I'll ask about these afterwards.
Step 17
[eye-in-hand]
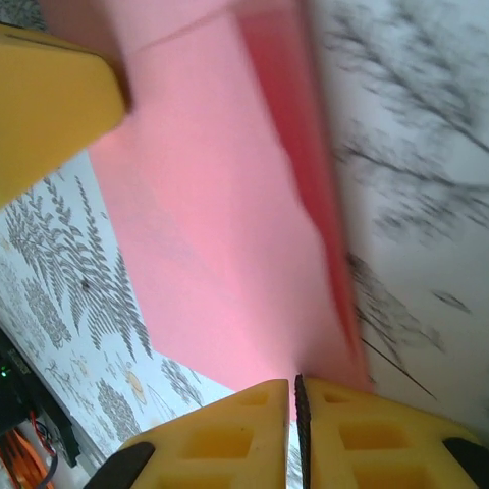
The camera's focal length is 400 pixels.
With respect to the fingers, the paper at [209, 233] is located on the left.
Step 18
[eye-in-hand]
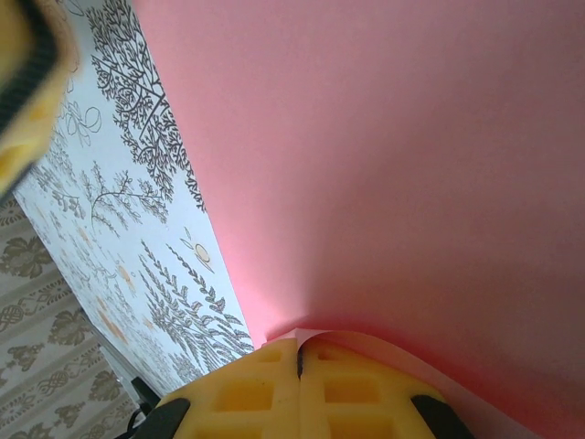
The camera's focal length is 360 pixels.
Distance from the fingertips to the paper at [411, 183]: 6 cm.
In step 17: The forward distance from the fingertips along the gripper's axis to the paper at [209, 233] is 2 cm.
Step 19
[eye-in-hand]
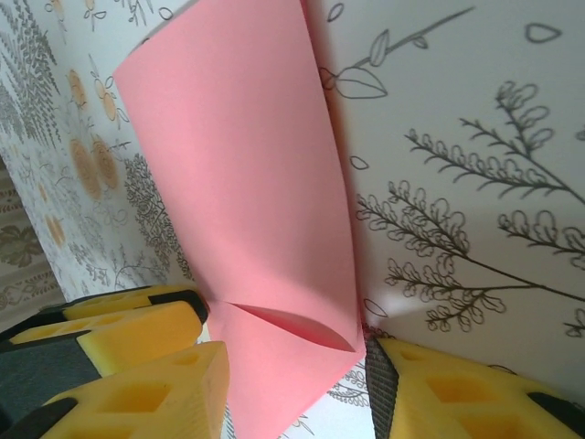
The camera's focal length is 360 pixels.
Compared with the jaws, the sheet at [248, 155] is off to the left.
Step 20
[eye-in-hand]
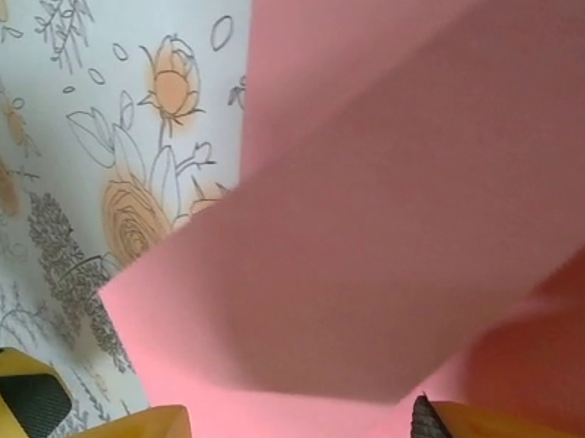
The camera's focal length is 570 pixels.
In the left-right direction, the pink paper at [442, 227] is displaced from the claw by 2 cm right.
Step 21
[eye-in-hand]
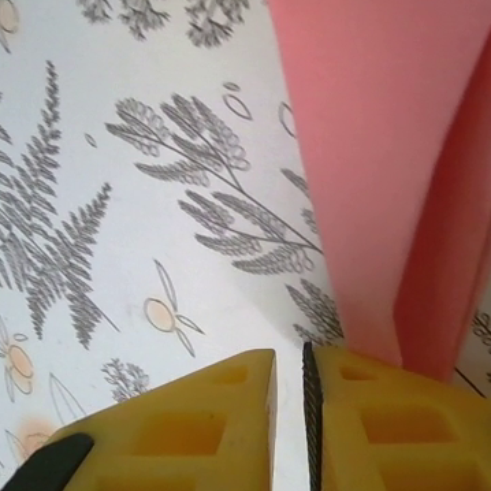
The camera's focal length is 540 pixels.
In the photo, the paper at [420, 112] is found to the right of the gripper.
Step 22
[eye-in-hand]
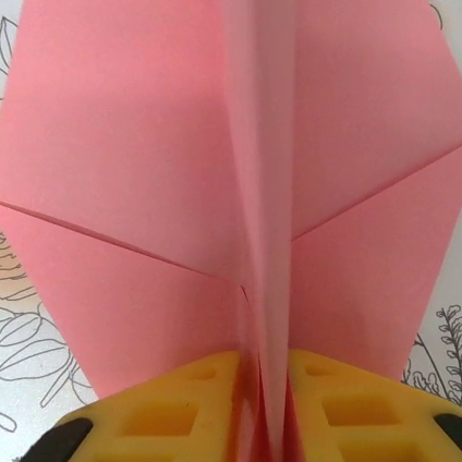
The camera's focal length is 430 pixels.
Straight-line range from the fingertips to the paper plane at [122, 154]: 5 cm.
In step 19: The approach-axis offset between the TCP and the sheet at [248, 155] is 3 cm.
